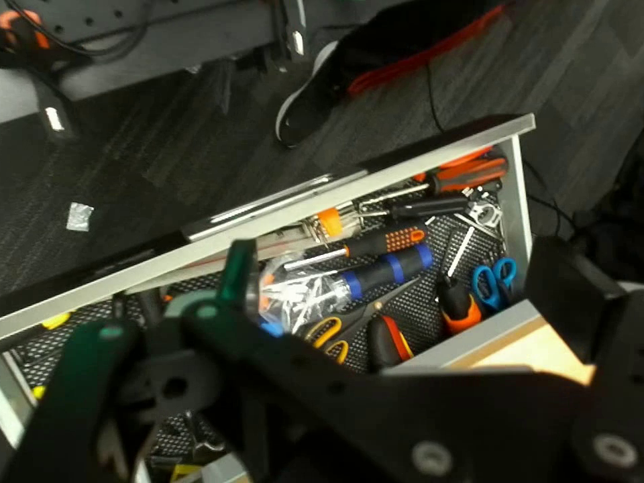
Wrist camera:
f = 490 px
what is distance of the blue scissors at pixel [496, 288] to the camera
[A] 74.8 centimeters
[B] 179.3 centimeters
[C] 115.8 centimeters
A
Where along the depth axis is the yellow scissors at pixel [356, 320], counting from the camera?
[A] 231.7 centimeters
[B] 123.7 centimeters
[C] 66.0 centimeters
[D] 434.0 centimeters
C
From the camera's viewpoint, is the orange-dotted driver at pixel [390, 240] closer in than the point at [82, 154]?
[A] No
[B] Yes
B
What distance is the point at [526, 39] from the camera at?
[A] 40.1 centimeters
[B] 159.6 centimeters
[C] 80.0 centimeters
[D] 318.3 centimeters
B
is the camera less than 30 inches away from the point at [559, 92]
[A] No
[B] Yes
A
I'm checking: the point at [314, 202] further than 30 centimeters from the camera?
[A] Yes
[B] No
A
